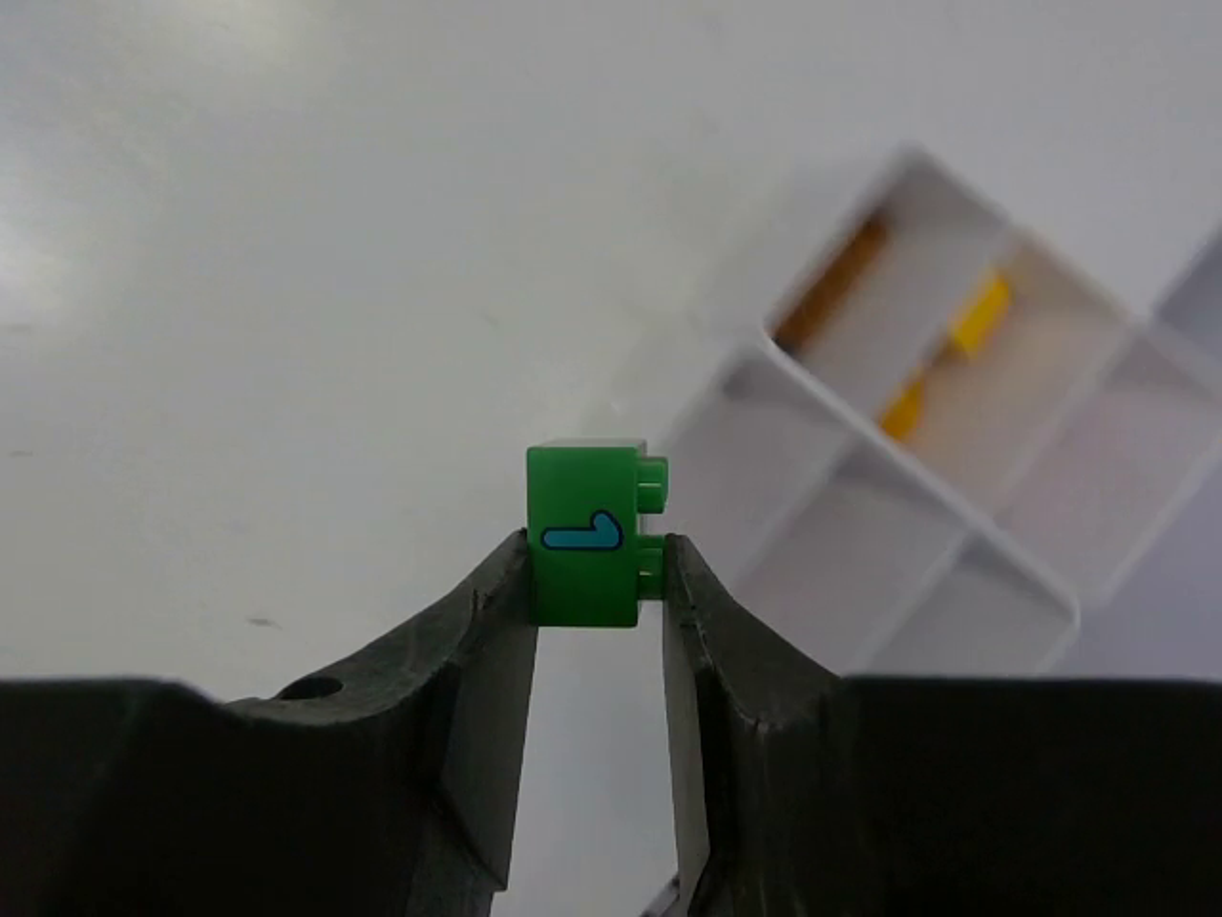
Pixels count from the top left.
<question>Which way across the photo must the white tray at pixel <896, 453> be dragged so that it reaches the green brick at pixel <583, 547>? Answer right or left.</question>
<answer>Left.</answer>
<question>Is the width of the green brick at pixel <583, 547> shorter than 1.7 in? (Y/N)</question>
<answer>Y.</answer>
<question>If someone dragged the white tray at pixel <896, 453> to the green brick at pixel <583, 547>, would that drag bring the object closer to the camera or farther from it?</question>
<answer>Closer.</answer>
